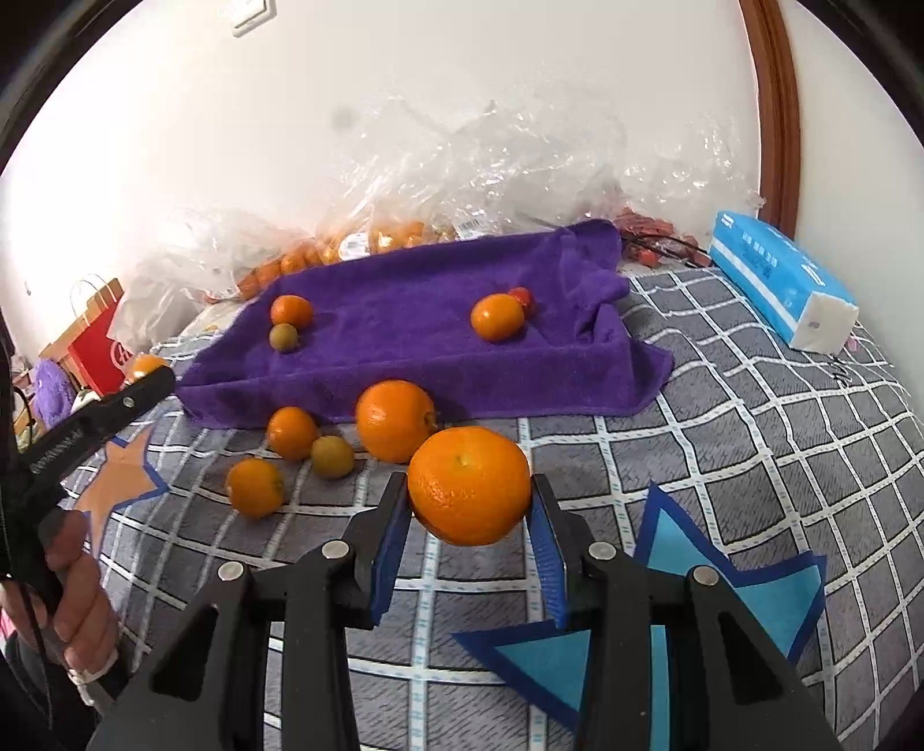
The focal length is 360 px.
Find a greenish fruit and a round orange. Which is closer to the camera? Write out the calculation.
Greenish fruit: at (332, 457), depth ≈ 17.7 cm
Round orange: at (462, 503), depth ≈ 9.7 cm
Depths: 9.7 < 17.7
Closer to the camera: round orange
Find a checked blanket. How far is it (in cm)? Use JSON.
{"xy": [722, 439], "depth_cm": 15.2}
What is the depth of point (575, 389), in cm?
18.5
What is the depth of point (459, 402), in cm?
19.7
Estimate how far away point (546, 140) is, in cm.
27.9
